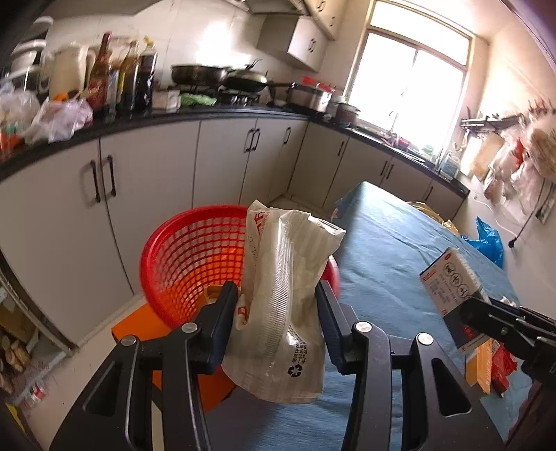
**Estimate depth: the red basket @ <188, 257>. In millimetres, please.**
273mm

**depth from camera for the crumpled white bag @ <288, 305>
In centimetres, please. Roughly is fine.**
9cm

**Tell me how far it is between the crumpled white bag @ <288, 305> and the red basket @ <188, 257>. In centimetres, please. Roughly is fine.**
22cm

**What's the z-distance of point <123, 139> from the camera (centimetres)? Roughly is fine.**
44cm

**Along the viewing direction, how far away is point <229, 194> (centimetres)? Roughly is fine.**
113cm

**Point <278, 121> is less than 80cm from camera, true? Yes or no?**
no

